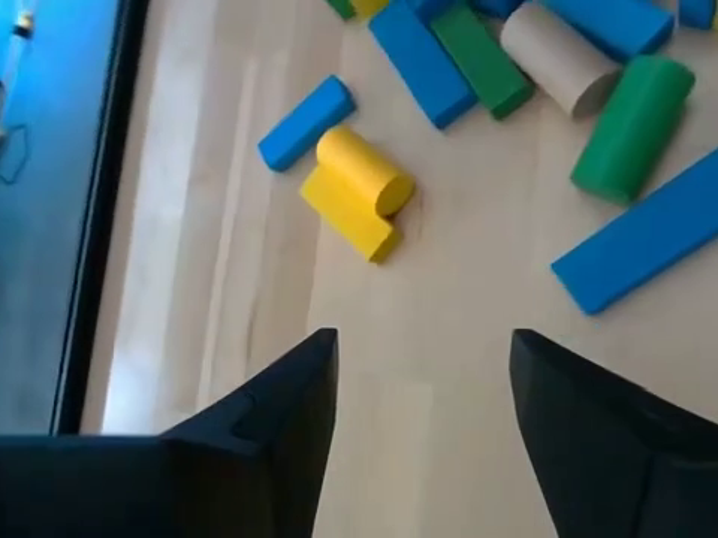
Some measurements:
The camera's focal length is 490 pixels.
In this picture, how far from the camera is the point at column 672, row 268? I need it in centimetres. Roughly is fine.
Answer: Looks like 22 cm.
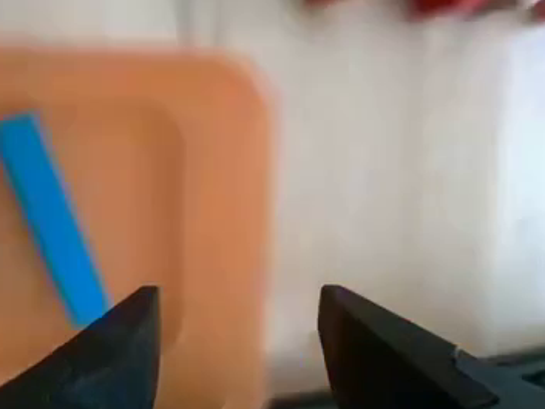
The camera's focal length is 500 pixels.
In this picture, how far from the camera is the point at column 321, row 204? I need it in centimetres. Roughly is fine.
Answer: Looks like 23 cm.
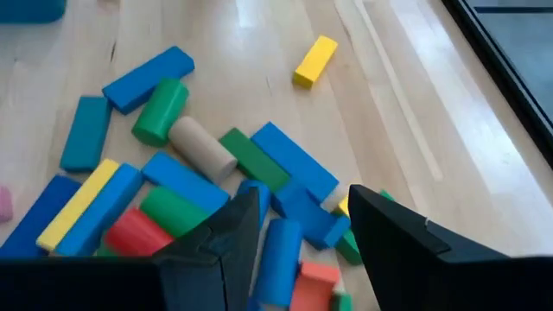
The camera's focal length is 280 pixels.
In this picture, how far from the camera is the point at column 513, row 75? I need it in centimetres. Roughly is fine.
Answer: Looks like 37 cm.
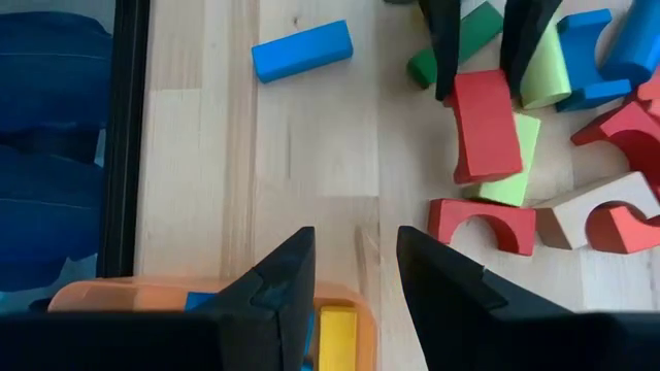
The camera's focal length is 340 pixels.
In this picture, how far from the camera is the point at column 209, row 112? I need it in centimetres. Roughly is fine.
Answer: Looks like 26 cm.
